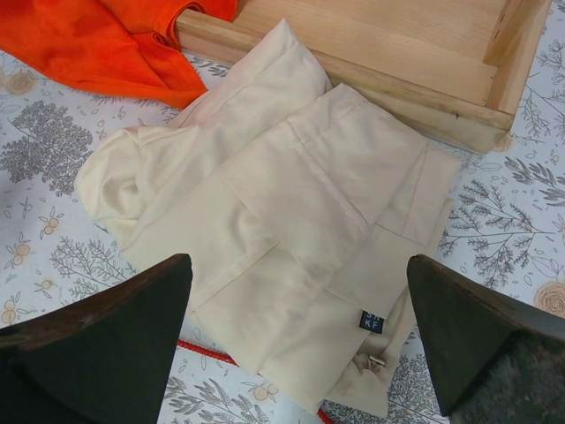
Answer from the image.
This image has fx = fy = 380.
line length the beige garment located at [294, 204] to the surface at [193, 169] (mm) = 81
the surface at [193, 169] distance from lens (mm) = 292
the beige garment located at [294, 204] distance to camera (mm) = 286
the surface at [21, 283] z distance from camera (mm) = 362
the surface at [459, 240] / the surface at [437, 133] distance (mm) = 101
range to the surface at [437, 133] (mm) = 349
